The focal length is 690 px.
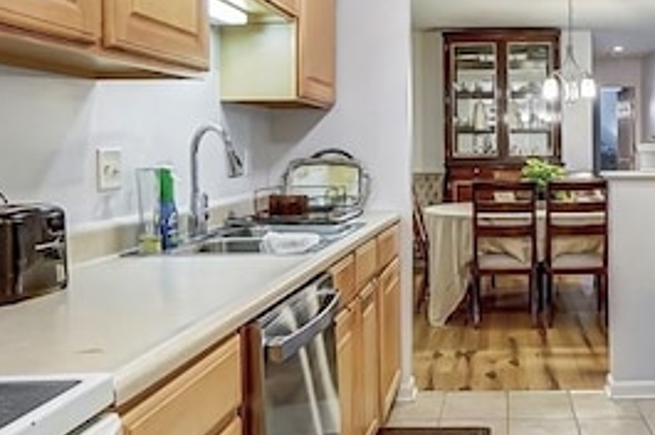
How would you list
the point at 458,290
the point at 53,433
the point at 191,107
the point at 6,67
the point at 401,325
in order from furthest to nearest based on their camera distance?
the point at 458,290 > the point at 401,325 > the point at 191,107 > the point at 6,67 > the point at 53,433

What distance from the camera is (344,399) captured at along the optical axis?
2.24 metres

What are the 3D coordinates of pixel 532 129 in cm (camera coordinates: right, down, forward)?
(194, -82, 621)

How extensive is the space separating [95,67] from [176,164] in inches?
30.4

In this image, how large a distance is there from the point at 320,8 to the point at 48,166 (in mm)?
1496

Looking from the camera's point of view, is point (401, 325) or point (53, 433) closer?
point (53, 433)

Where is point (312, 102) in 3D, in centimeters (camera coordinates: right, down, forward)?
(-4, -50, 303)

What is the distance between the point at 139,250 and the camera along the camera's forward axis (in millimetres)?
2233

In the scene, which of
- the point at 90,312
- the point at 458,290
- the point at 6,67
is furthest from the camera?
the point at 458,290

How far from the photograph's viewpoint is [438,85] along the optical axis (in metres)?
6.70

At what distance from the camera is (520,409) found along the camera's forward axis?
310 centimetres

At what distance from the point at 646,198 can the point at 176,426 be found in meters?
2.55

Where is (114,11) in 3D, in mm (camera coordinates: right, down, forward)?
(-408, -424, 1521)

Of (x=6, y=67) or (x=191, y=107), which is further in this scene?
(x=191, y=107)

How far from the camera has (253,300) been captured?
56.9 inches

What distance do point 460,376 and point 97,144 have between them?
7.34 feet

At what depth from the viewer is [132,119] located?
2291 millimetres

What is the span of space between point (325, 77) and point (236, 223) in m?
0.78

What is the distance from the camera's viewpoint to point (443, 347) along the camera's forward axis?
4.14 metres

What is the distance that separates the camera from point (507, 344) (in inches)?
160

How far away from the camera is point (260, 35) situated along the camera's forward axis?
9.22ft

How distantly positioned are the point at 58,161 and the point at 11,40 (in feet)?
1.98

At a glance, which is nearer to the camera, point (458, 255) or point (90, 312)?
point (90, 312)
